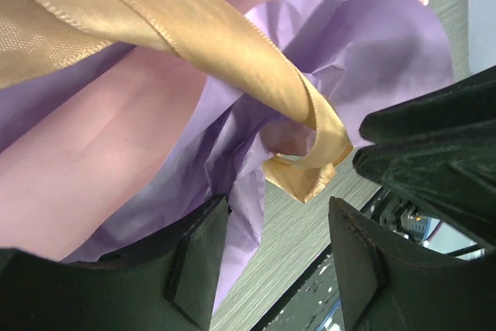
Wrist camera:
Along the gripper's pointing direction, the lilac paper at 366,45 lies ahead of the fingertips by 6.6 centimetres.
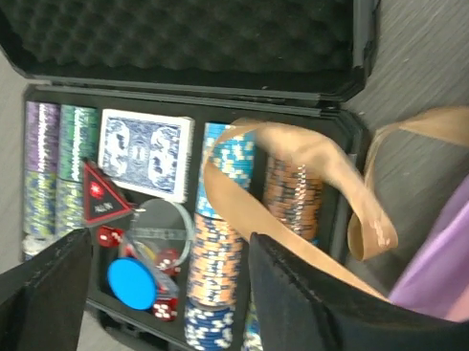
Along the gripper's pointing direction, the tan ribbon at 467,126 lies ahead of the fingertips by 11.8 centimetres.
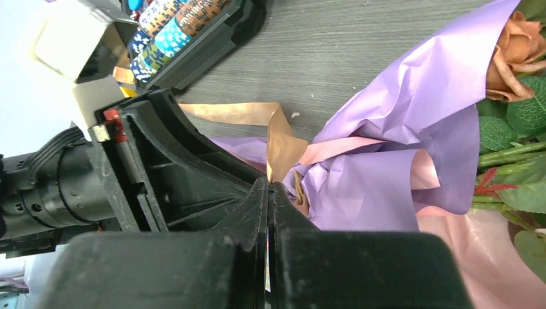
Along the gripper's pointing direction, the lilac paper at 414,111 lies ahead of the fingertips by 3.4 centimetres.
